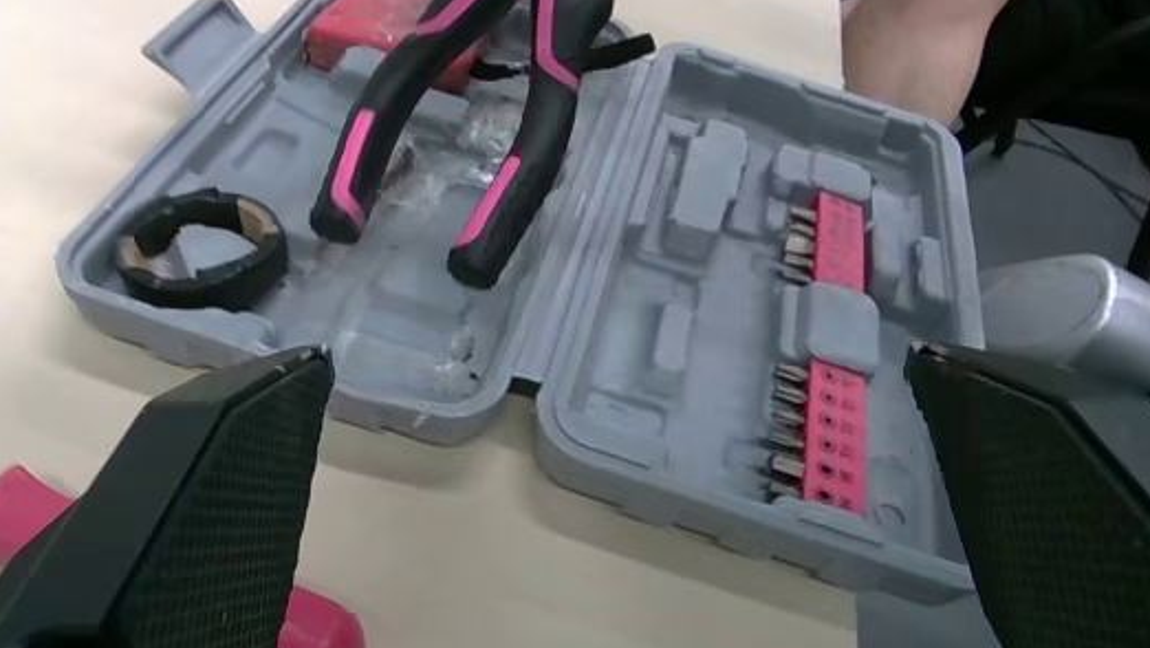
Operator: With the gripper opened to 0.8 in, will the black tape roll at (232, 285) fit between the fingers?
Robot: No
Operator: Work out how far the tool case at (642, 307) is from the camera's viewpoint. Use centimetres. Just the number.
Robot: 24.8
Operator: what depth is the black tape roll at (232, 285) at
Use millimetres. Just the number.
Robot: 224
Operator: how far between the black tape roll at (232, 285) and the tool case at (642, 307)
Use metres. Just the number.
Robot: 0.110
